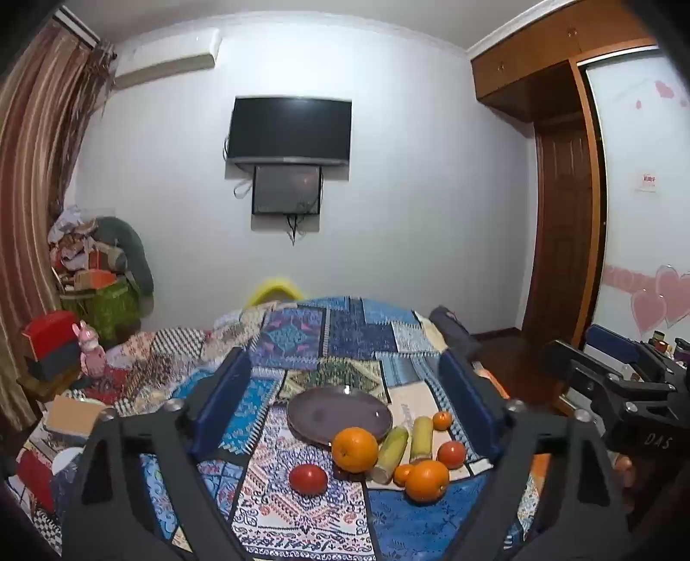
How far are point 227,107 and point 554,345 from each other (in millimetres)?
1836

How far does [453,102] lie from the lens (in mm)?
1575

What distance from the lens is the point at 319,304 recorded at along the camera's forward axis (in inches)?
36.03

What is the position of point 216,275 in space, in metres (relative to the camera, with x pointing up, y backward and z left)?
(0.014, -1.500, 0.801)

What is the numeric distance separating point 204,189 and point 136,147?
665 millimetres

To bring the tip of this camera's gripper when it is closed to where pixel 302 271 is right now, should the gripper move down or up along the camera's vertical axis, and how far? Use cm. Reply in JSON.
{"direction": "up", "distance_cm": 7.5}

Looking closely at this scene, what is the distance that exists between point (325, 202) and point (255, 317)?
3.110 ft

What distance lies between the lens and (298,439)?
1.242 feet

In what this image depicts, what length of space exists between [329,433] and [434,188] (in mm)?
1682

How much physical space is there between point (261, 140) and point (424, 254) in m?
1.288

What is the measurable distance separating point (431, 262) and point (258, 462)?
1.694 meters

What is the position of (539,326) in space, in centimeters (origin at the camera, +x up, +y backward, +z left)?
(-42.0, -182.0, -167.2)

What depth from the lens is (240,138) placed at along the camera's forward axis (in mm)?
1294

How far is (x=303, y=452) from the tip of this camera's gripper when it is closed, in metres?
0.326

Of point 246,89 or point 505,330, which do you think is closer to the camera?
point 246,89

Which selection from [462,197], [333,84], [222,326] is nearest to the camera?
[222,326]

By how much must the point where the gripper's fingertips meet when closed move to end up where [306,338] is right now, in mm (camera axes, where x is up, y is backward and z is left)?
(-136, -604, 113)

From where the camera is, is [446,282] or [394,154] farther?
[446,282]

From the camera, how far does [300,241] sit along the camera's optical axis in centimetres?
157.6

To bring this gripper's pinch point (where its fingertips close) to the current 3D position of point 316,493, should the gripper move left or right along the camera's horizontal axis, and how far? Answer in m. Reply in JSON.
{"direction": "left", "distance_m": 0.037}

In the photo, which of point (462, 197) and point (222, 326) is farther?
point (462, 197)

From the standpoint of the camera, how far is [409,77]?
4.824ft

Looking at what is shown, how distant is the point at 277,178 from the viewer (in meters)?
1.394

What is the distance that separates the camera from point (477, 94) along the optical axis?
157.6 cm

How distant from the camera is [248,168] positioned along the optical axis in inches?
55.75

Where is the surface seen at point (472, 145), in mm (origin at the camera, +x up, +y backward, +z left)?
(1007, -1674, -956)

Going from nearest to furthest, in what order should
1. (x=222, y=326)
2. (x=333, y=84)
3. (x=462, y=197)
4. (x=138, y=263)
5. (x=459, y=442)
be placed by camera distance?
(x=459, y=442)
(x=222, y=326)
(x=138, y=263)
(x=333, y=84)
(x=462, y=197)
